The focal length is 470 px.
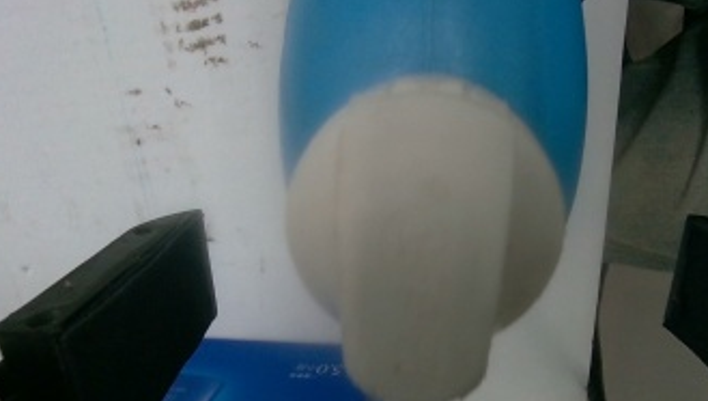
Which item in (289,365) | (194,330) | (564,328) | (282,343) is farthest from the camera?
(282,343)

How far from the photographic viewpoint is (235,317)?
339mm

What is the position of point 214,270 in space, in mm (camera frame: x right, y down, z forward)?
(-96, 49, 331)

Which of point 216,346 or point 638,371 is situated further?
point 638,371

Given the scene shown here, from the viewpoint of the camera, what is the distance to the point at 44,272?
363 millimetres

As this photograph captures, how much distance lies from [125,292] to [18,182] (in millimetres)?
337

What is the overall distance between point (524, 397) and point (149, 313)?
30.3 centimetres

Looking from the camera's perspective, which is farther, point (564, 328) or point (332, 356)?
point (332, 356)

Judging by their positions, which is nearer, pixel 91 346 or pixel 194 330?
pixel 91 346

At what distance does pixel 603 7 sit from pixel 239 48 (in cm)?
20.1

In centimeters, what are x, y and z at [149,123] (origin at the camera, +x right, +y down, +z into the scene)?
(-12.9, -4.8, 30.6)

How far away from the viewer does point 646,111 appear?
1.196 feet

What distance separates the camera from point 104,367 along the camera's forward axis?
66 mm

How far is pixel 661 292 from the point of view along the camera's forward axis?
35.30 inches

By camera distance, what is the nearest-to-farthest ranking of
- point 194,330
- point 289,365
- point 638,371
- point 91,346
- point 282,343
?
1. point 91,346
2. point 194,330
3. point 289,365
4. point 282,343
5. point 638,371

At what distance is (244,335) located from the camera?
0.342 metres

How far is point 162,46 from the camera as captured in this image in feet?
0.946

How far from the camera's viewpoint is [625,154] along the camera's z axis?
36.5 centimetres

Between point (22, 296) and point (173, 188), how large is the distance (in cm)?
16.8

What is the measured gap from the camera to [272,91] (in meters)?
0.283

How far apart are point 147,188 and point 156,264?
10.45 inches

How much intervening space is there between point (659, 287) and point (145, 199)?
97.0 centimetres

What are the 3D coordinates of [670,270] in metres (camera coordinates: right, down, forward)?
(0.284, 0.063, 0.394)
